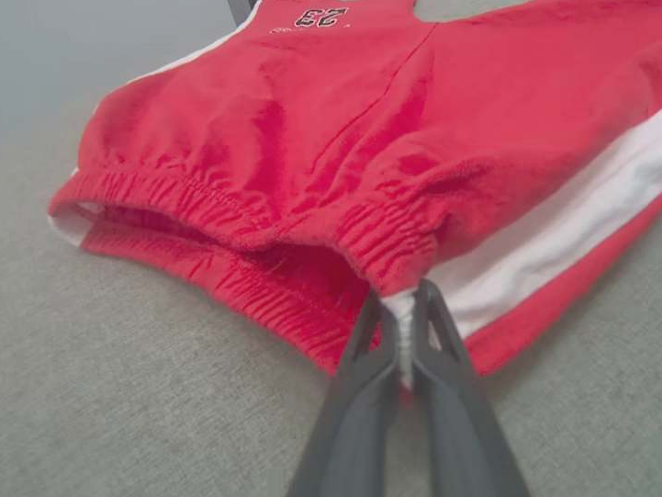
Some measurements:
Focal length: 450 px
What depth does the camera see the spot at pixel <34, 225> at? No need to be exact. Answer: 240 mm
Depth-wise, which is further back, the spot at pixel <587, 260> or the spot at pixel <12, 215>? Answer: the spot at pixel <12, 215>
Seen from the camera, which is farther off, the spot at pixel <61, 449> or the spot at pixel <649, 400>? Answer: the spot at pixel <61, 449>
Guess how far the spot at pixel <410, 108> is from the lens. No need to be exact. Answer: 228 mm
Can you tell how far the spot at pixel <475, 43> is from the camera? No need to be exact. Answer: 258 mm
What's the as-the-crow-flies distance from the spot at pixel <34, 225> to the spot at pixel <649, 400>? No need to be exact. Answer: 270 mm
